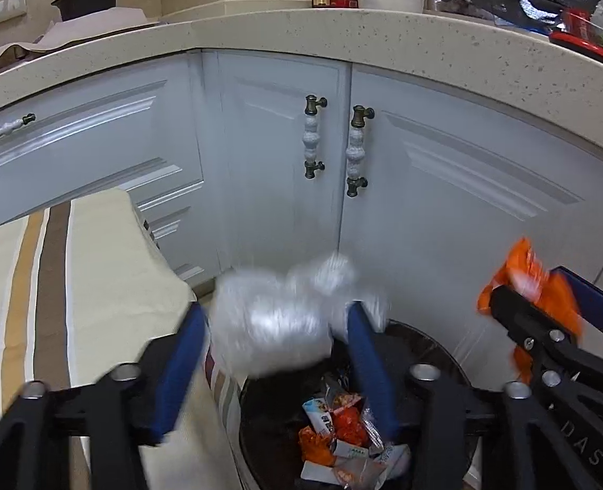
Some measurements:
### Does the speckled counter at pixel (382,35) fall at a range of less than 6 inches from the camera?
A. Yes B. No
B. No

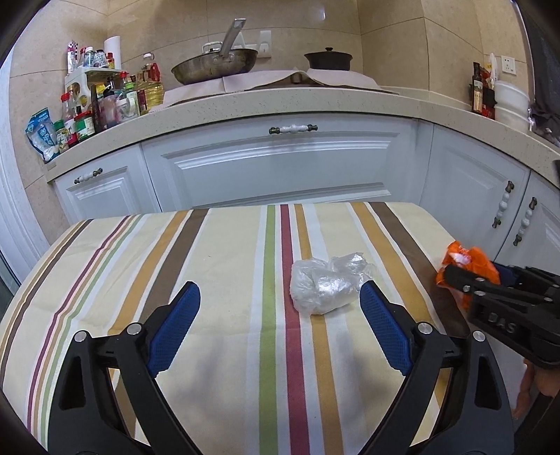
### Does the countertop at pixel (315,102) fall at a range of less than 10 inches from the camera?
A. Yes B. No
B. No

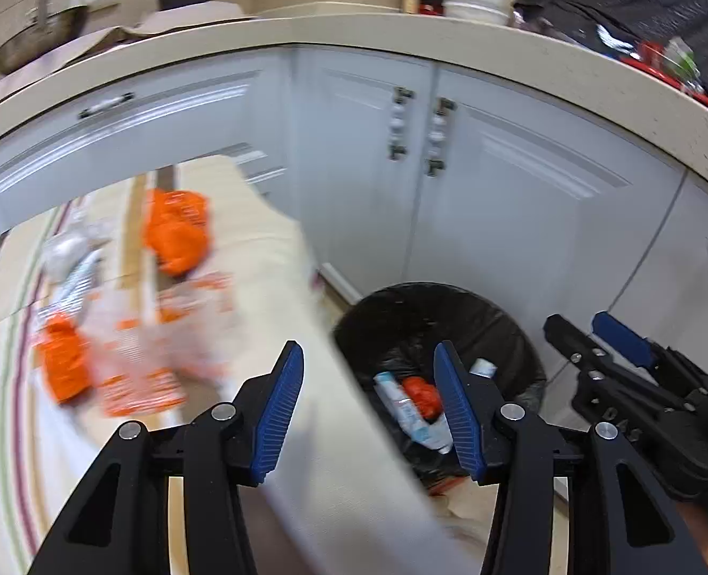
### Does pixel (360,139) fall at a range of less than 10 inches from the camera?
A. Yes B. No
B. No

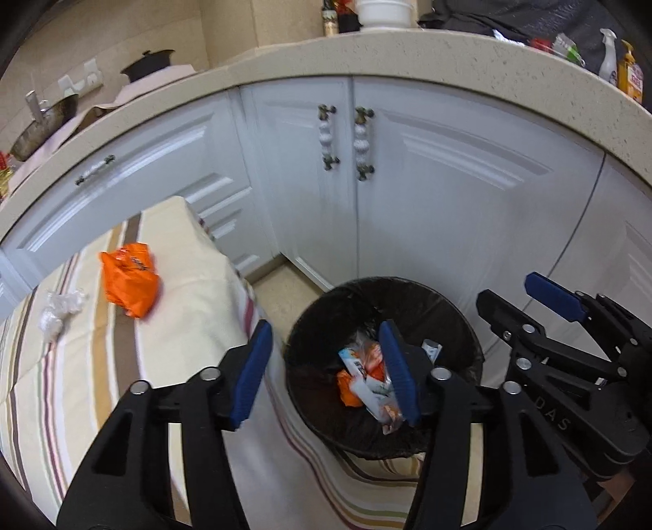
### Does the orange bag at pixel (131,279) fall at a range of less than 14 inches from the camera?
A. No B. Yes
B. Yes

